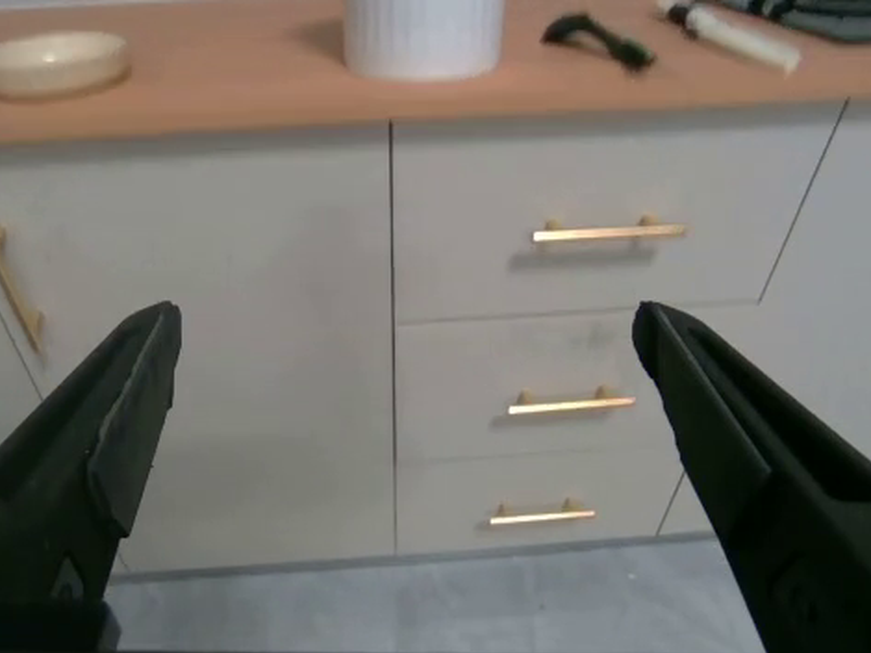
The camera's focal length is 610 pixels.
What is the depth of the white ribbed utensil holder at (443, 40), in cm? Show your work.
Real span ~ 12.6 cm
Edges: (345, 40), (501, 40)
Apparent span = 501 - 345 = 156 px
Depth = focal length * real span / apparent span = 610 * 12.6 / 156 = 49.3 cm
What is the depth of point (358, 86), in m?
0.479
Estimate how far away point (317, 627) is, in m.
0.881
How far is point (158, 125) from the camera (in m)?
0.449
